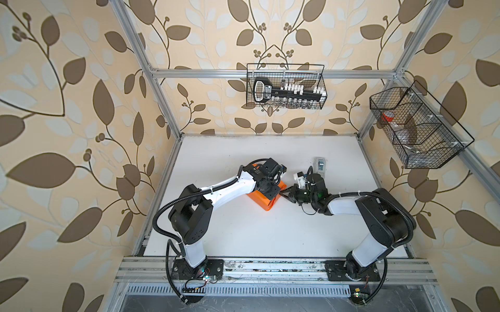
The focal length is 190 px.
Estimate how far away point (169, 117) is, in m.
1.137
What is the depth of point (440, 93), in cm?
72.3
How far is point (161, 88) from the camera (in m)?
1.012
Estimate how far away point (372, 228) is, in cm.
49.9
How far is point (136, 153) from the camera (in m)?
0.871
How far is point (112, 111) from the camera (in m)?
0.730
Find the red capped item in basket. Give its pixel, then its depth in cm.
(388, 115), 88.6 cm
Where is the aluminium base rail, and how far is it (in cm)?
(138, 276), 74.2 cm
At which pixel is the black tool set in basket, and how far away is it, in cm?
(263, 91), 86.1 cm
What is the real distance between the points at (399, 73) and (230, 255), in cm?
113.0
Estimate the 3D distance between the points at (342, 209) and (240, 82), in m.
0.744
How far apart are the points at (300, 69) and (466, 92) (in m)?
0.605
